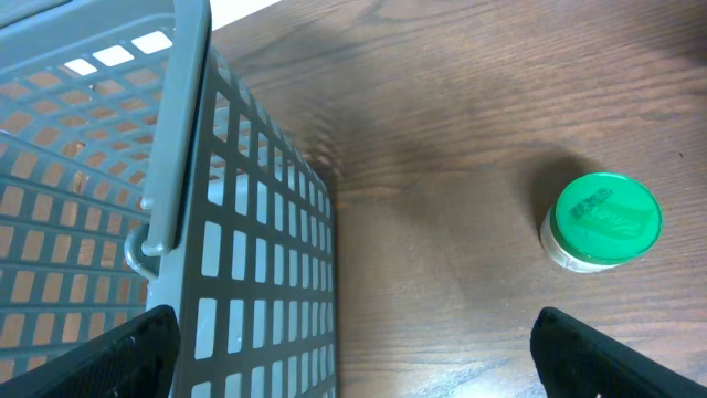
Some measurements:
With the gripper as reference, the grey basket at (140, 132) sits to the left.
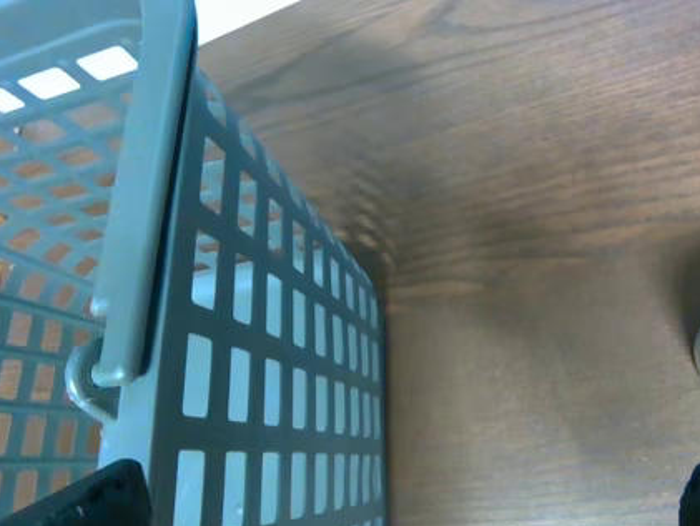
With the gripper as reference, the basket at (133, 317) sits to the left.
